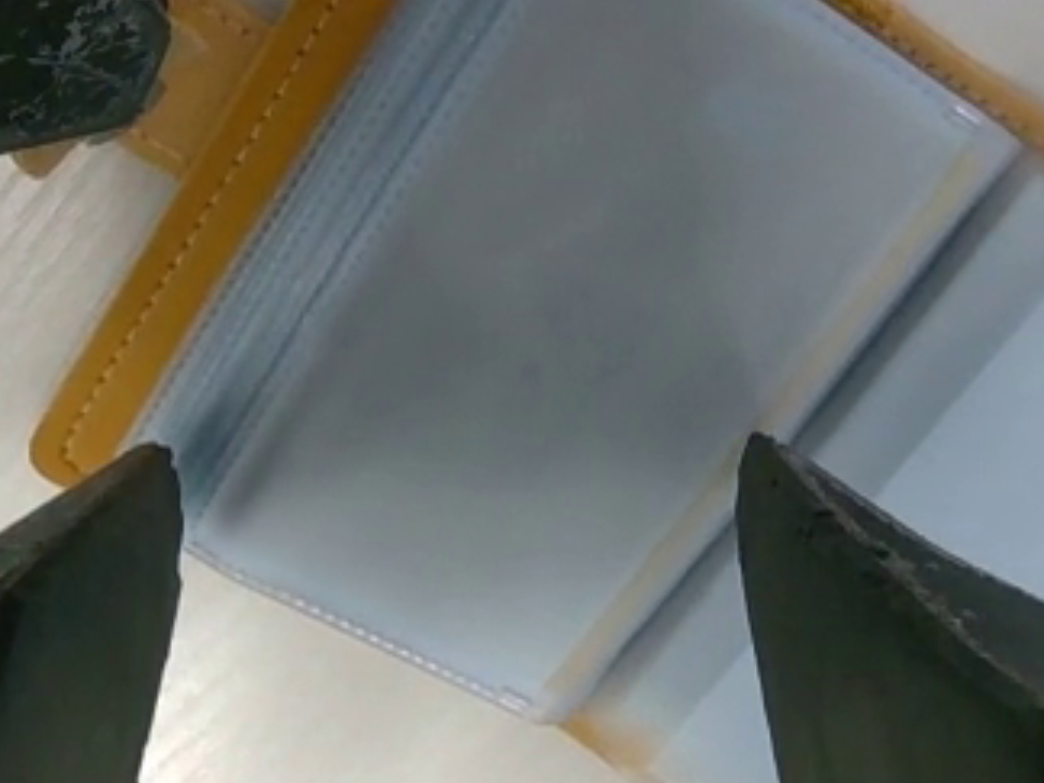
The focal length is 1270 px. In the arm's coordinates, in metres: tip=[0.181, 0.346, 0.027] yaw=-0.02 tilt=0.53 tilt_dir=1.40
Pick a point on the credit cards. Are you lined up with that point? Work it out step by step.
Credit cards: at (562, 269)
Spot straight below the gripper: (459, 452)
Gap right in the image ≈ 0.012 m
Gap up in the image ≈ 0.023 m
Image right, in the arm's axes = (cos(yaw), sin(yaw)) = (cos(-0.02), sin(-0.02)) = (1.000, -0.020)
Image up, in the arm's axes = (-sin(yaw), cos(yaw)) = (0.020, 1.000)
Move = gap right × image right + gap up × image up = 0.012 × (1.000, -0.020) + 0.023 × (0.020, 1.000) = (0.012, 0.023) m
Goal = tip + move = (0.181, 0.346) + (0.012, 0.023) = (0.193, 0.369) m
Distance to move = √(0.012² + 0.023²) = 0.026 m
Lined up (within 0.02 m)? 0.026 ≥ 0.02, so no
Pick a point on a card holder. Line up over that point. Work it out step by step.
Card holder: at (252, 140)
Spot straight below the gripper: (459, 452)
Gap right in the image ≈ -0.023 m
Gap up in the image ≈ 0.038 m
Image right, in the arm's axes = (cos(yaw), sin(yaw)) = (cos(-0.02), sin(-0.02)) = (1.000, -0.020)
Image up, in the arm's axes = (-sin(yaw), cos(yaw)) = (0.020, 1.000)
Move = gap right × image right + gap up × image up = -0.023 × (1.000, -0.020) + 0.038 × (0.020, 1.000) = (-0.022, 0.038) m
Goal = tip + move = (0.181, 0.346) + (-0.022, 0.038) = (0.159, 0.384) m
Distance to move = √((-0.022)² + 0.038²) = 0.044 m
Lined up before moving (within 0.02 m)? 0.044 ≥ 0.02, so no
